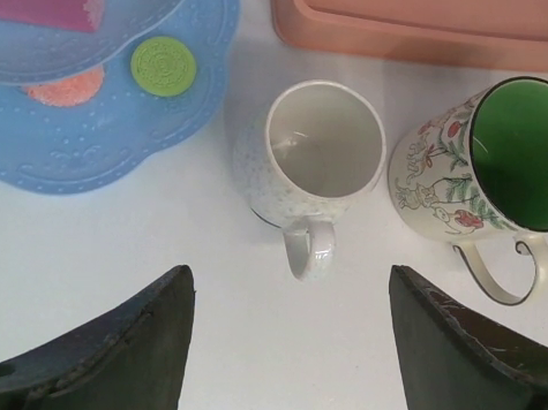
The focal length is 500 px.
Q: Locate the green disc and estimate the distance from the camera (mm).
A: (163, 59), 361 mm
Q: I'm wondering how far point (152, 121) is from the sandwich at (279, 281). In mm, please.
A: sandwich not found
